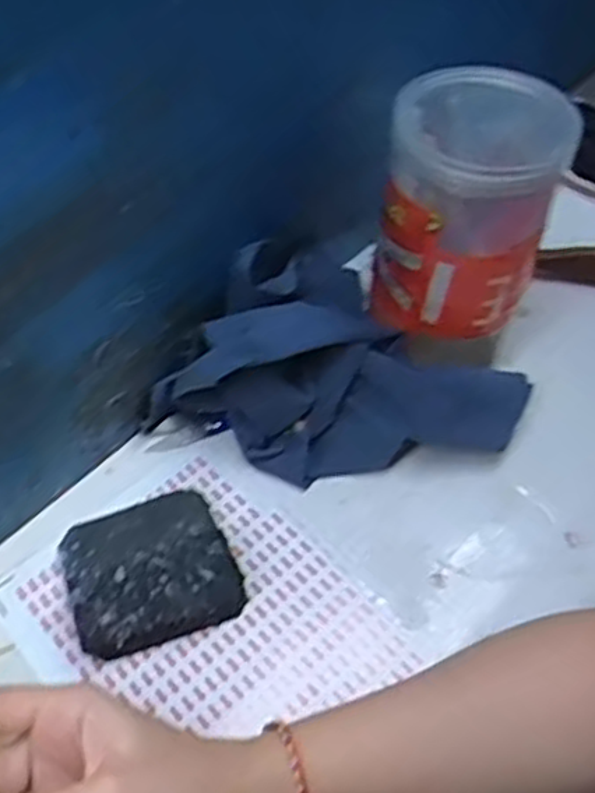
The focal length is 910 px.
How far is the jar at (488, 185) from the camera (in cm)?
46.7
